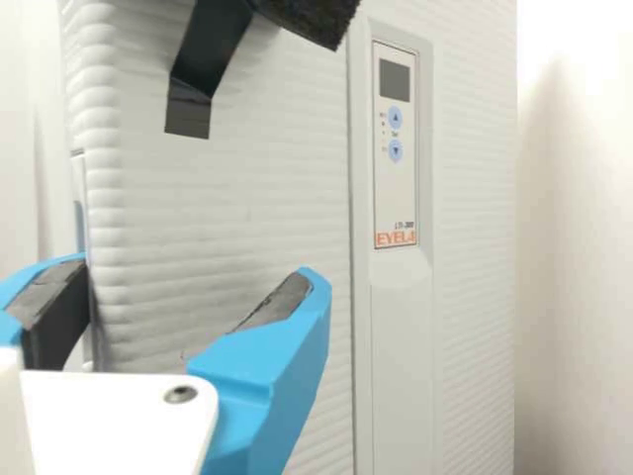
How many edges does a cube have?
Twelve edges

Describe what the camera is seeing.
A large pale appliance with a ridged front and a narrow control panel fills most of the view, next to a plain white wall. Blue gripper fingers with dark pads reach in from the lower left, and a black piece hangs down at the top.

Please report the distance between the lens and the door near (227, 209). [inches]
~6.7 in

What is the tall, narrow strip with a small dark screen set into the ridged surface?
It is the control panel of the appliance.

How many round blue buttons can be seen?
There are two round blue buttons.

